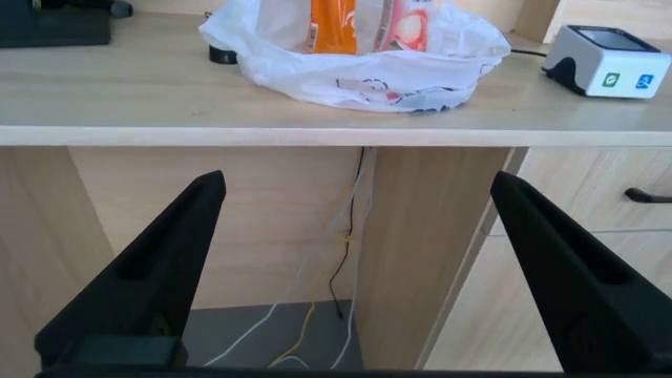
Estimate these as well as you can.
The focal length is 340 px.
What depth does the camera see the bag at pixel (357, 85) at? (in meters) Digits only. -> 0.339
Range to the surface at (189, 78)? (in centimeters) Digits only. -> 39.9
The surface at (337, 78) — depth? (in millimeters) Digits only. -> 326
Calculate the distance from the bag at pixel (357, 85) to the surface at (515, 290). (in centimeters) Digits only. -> 41.6
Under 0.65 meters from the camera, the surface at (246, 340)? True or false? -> false
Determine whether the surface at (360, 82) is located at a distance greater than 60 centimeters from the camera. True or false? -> false
